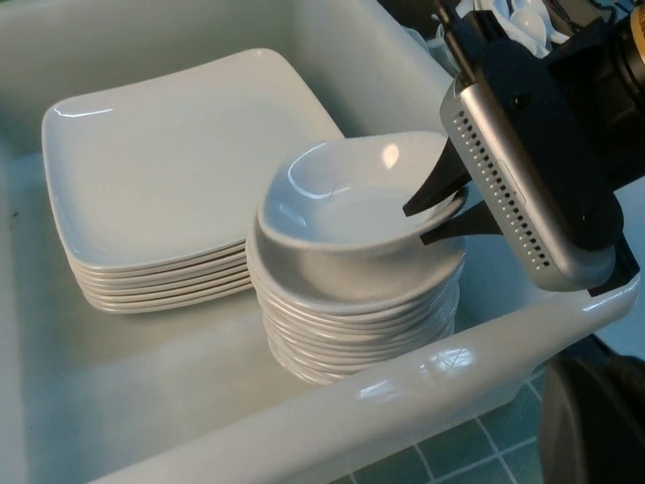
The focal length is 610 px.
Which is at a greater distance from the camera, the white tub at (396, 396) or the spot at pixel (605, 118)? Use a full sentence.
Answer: Comparing the spot at pixel (605, 118) and the white tub at (396, 396), the more distant object is the white tub at (396, 396).
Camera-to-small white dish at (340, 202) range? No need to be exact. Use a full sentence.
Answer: The small white dish at (340, 202) has a depth from the camera of 37 centimetres.
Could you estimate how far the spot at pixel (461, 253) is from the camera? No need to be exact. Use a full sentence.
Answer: Looking through the camera, the spot at pixel (461, 253) is about 35 centimetres away.
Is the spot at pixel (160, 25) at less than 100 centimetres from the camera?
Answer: Yes.
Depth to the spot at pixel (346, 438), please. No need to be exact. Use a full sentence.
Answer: From where the picture was taken, the spot at pixel (346, 438) is about 27 centimetres away.
